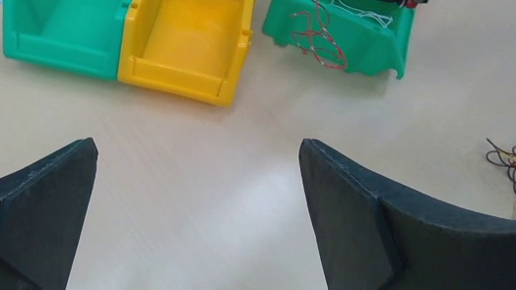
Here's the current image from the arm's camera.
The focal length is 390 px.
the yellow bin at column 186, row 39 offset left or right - left: 2.4 cm
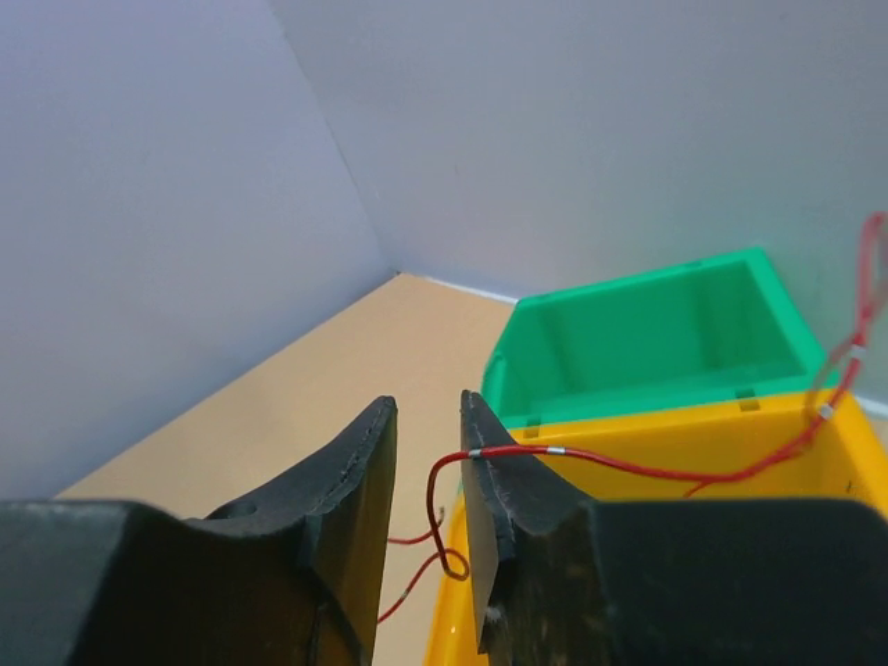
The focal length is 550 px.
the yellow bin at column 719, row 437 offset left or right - right: 11.4 cm
